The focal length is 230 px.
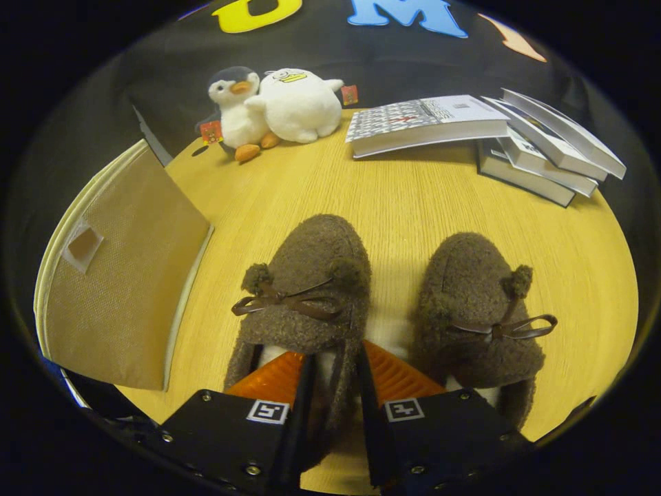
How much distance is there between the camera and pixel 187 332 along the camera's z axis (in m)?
0.21

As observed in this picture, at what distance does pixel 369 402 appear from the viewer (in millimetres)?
71

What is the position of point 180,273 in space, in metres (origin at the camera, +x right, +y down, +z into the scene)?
(-0.183, 0.033, 0.229)

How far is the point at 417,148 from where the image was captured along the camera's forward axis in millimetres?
313

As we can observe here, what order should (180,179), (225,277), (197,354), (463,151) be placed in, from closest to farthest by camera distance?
(197,354) → (225,277) → (463,151) → (180,179)

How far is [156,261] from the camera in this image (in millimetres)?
191

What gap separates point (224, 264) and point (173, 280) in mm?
70

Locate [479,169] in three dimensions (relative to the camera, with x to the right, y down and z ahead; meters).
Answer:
(0.217, -0.136, 0.260)

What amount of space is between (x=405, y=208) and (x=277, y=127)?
0.29 meters

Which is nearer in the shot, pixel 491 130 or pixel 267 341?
pixel 267 341

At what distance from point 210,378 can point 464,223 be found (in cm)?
34.3

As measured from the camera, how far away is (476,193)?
0.801 ft

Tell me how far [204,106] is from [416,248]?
2.786 feet

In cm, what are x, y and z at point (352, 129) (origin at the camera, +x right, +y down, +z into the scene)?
(3.5, -22.1, 32.0)

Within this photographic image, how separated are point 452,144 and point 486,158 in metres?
0.09

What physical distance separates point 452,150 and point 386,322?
321mm

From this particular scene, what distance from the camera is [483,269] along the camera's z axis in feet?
0.41

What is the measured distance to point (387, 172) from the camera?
292mm

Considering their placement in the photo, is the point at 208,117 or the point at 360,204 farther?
the point at 208,117

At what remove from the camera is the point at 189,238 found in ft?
0.80

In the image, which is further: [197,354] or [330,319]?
[197,354]

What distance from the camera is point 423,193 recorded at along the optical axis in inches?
10.25

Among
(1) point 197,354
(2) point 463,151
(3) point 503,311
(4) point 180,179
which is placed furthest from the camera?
(4) point 180,179
